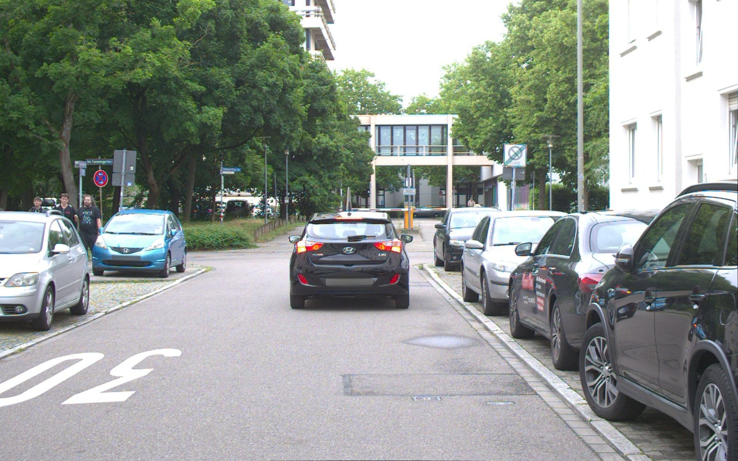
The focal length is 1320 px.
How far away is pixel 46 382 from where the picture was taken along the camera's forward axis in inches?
474

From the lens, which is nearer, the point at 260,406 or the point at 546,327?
the point at 260,406

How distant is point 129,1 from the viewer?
4987cm

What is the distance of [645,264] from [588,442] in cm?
121

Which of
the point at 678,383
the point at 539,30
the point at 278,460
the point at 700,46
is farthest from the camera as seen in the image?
the point at 539,30

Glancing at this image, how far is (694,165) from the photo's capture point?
25270mm

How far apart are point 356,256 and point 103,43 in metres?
32.1

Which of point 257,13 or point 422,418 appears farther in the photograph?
point 257,13

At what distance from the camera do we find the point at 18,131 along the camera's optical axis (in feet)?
172

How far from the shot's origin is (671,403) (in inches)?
308

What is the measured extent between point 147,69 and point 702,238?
40207 millimetres

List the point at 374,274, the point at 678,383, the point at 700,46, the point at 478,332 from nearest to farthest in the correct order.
the point at 678,383, the point at 478,332, the point at 374,274, the point at 700,46

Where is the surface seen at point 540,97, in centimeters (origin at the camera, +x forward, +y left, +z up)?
(6693, -883, 648)

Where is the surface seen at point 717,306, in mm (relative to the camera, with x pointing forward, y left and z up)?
(6592, -1757, -400)

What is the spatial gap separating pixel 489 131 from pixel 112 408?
65.4 meters

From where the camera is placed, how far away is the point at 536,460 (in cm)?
792

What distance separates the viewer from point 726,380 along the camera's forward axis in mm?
6599

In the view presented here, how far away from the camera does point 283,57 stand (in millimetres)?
52684

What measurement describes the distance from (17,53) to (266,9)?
504 inches

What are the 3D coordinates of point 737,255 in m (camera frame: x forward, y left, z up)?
(6.55, -1.84, -0.15)

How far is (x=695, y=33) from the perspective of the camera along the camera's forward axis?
25.1m

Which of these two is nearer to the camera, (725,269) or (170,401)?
(725,269)

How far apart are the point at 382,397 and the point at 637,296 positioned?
2.93 meters
